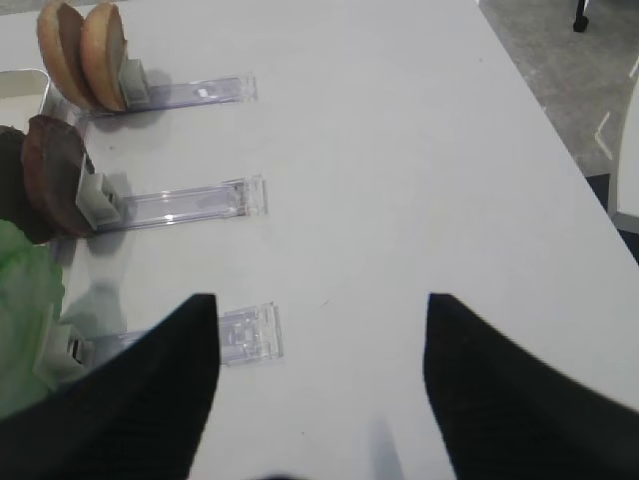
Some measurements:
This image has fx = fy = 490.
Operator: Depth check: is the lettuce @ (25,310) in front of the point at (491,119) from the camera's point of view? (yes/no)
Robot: yes
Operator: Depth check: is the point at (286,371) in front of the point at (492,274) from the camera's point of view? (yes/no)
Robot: yes
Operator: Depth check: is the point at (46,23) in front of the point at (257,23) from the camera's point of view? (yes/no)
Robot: yes
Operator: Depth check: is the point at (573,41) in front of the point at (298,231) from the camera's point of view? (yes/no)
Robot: no
